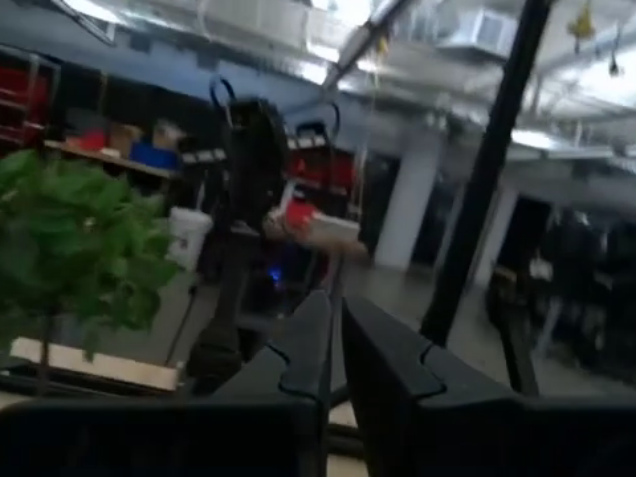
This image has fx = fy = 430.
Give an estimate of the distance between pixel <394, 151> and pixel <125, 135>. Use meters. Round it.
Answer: 2.93 meters
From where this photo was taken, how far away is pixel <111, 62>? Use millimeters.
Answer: The camera is 4322 millimeters from pixel <111, 62>.
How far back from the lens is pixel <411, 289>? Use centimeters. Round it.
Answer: Its depth is about 515 centimeters.
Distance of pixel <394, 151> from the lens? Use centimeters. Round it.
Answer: Looks like 492 centimeters.
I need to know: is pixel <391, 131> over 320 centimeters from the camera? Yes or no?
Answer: yes
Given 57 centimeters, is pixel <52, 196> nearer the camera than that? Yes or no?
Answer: yes
